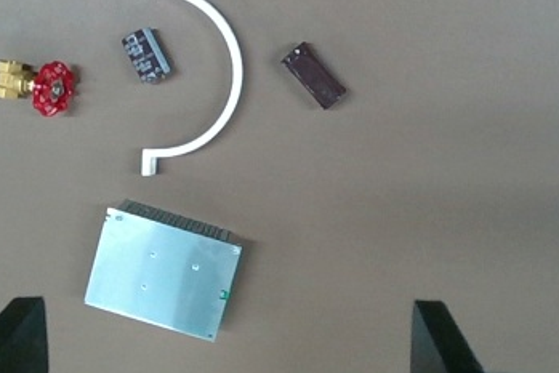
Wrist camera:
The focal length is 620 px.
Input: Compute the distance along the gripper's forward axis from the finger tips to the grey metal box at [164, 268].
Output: 40.3 cm
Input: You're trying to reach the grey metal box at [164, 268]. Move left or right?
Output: Left
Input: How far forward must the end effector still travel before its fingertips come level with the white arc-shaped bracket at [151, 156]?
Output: 41.8 cm
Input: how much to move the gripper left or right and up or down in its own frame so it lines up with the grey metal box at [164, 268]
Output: Left 8.7 cm / down 13.1 cm
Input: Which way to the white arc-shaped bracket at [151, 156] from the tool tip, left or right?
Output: Left
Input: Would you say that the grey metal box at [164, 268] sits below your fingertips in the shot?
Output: No
